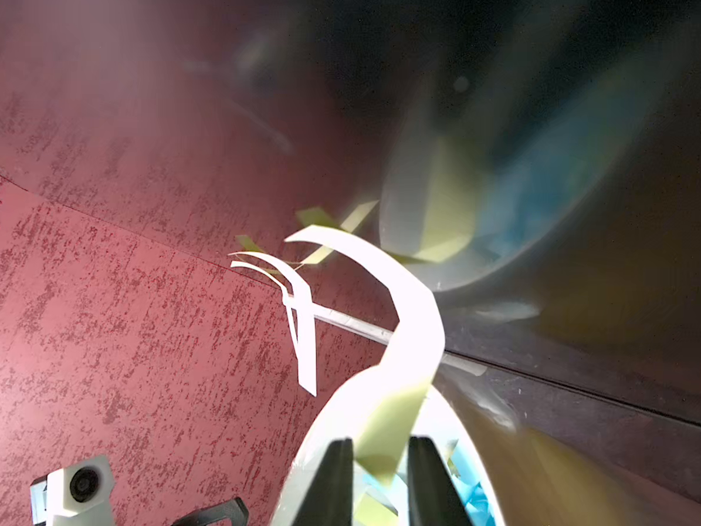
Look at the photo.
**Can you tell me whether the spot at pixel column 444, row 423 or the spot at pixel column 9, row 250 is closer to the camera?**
the spot at pixel column 444, row 423

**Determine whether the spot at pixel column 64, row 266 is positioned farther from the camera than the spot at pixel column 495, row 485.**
yes

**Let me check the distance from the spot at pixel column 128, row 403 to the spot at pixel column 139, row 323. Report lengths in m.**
0.113 m

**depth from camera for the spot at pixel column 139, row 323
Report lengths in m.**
0.644 m

